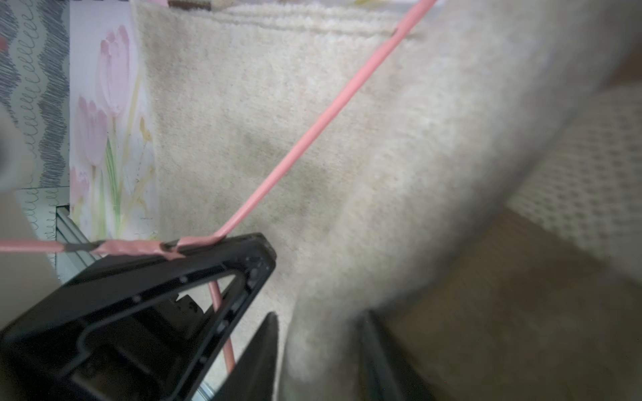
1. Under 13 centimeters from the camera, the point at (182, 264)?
yes
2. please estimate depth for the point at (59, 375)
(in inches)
Its depth is about 2.9 inches.
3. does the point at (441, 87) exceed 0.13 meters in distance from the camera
no
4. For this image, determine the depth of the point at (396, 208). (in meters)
0.081 meters or so.
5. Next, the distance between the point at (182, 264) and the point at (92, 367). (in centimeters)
Roughly 4.4 centimeters in a straight line.
